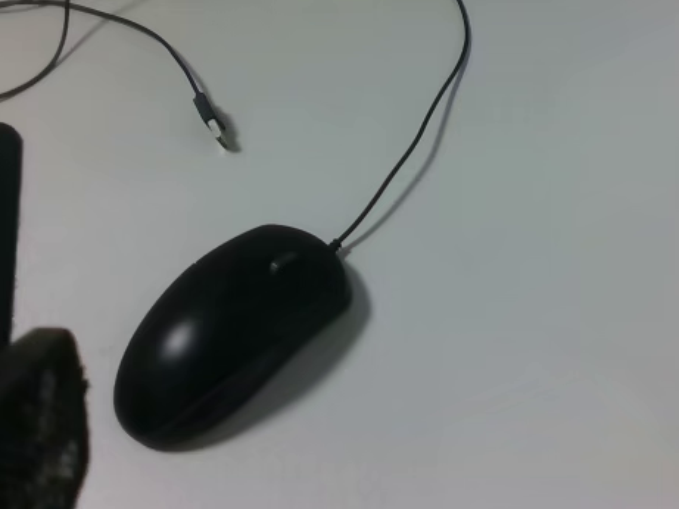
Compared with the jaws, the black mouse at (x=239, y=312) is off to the left.
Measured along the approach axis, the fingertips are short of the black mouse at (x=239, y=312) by 0.221 m.
